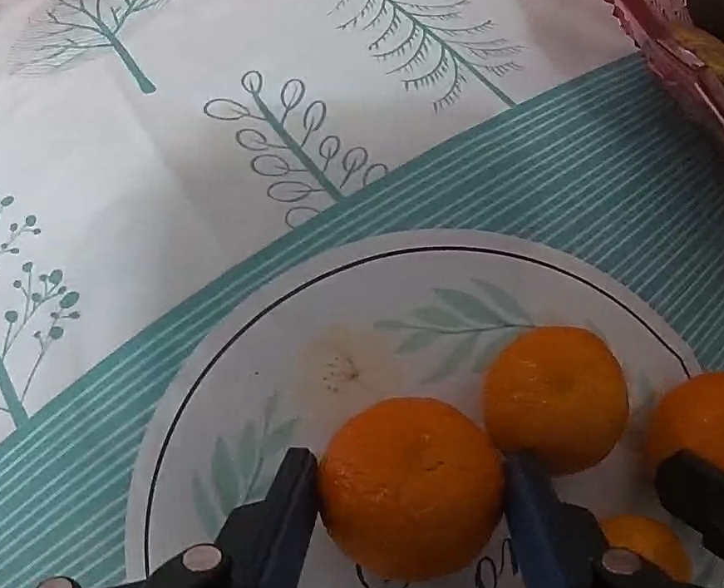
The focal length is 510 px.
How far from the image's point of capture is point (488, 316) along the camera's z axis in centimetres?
15.4

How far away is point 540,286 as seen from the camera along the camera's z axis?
15.8cm

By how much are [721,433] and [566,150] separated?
0.386 ft

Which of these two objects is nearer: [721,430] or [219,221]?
[721,430]

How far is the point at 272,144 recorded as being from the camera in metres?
0.17

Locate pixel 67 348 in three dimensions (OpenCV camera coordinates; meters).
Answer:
(-0.095, 0.015, 0.144)

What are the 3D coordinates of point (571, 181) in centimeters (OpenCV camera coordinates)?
(7.6, -4.2, 17.4)

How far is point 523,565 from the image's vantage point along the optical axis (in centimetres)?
8.9

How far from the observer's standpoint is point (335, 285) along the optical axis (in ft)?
0.51

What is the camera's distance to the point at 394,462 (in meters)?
0.10

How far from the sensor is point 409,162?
17.2 centimetres

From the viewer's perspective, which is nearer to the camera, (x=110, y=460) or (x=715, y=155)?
(x=110, y=460)

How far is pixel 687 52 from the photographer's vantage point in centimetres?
11.2

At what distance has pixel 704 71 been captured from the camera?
0.11m

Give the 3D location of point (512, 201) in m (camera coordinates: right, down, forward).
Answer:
(0.051, -0.032, 0.169)

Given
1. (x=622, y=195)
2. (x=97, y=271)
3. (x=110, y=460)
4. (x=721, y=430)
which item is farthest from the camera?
(x=622, y=195)

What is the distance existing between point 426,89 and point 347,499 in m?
0.15

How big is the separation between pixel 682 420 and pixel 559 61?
159 millimetres

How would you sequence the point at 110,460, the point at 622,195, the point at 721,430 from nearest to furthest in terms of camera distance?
the point at 721,430 → the point at 110,460 → the point at 622,195

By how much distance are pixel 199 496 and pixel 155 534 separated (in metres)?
0.02

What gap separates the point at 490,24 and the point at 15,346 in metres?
0.23

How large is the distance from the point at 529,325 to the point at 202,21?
0.606ft

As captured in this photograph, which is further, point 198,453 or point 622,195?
point 622,195
